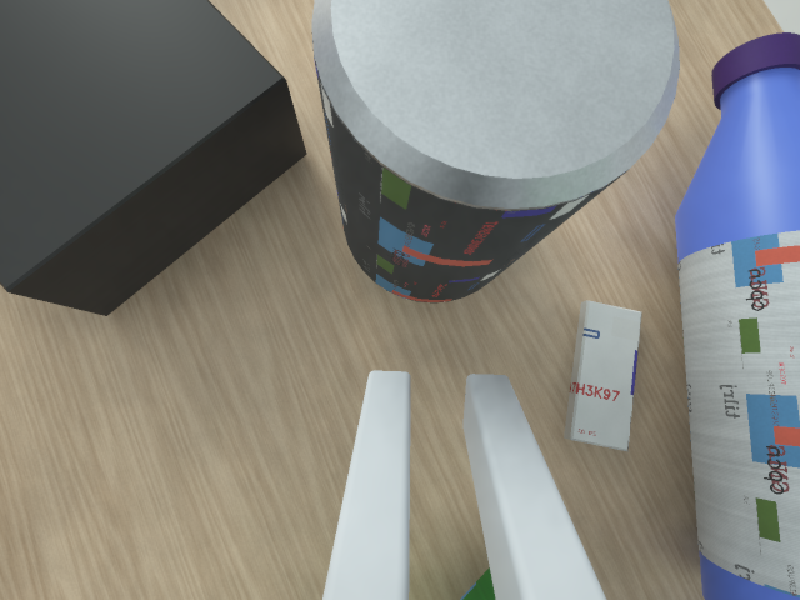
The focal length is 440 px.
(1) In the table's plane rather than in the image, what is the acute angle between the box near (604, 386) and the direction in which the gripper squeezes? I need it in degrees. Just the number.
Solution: 80
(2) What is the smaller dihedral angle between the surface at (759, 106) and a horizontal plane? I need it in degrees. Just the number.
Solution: 52
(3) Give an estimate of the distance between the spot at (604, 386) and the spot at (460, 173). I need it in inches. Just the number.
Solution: 5.3
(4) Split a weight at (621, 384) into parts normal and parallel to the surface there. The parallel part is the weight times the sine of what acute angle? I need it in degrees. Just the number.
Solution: 0
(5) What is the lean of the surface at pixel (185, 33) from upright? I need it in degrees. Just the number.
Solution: 90
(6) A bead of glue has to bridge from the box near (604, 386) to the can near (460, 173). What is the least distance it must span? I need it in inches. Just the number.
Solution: 1.4
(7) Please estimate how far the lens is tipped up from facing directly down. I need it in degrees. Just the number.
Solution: 11
